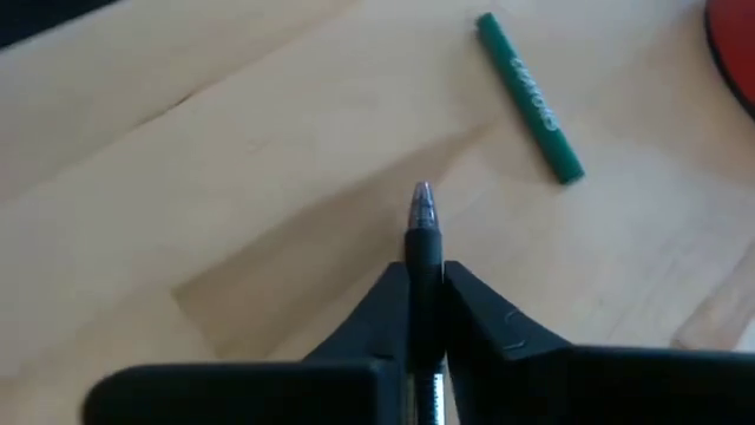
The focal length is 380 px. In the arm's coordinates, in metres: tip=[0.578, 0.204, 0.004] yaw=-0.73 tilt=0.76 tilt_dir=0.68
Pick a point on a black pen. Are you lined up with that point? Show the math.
Black pen: pixel (424, 241)
Spot straight below the gripper: (421, 281)
Error right in the image ≈ -0.005 m
Error up in the image ≈ 0.003 m
Image right, in the arm's axes = (cos(yaw), sin(yaw)) = (cos(-0.73), sin(-0.73)) = (0.745, -0.667)
Image up, in the arm's axes = (-sin(yaw), cos(yaw)) = (0.667, 0.745)
Move = error right · image right + error up · image up = -0.005 · (0.745, -0.667) + 0.003 · (0.667, 0.745) = (-0.002, 0.006) m
Target = tip + move = (0.578, 0.204) + (-0.002, 0.006) = (0.576, 0.210) m
Distance to move = √((-0.002)² + 0.006²) = 0.006 m
Lined up (within 0.02 m)? 0.006 < 0.02, so yes
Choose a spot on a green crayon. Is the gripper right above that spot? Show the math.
Green crayon: pixel (530, 97)
Spot straight below the gripper: (421, 281)
Error right in the image ≈ 0.029 m
Error up in the image ≈ 0.050 m
Image right, in the arm's axes = (cos(yaw), sin(yaw)) = (cos(-0.73), sin(-0.73)) = (0.745, -0.667)
Image up, in the arm's axes = (-sin(yaw), cos(yaw)) = (0.667, 0.745)
Move = error right · image right + error up · image up = 0.029 · (0.745, -0.667) + 0.050 · (0.667, 0.745) = (0.055, 0.018) m
Target = tip + move = (0.578, 0.204) + (0.055, 0.018) = (0.633, 0.222) m
Distance to move = √(0.055² + 0.018²) = 0.058 m
Lined up (within 0.02 m)? 0.058 ≥ 0.02, so no
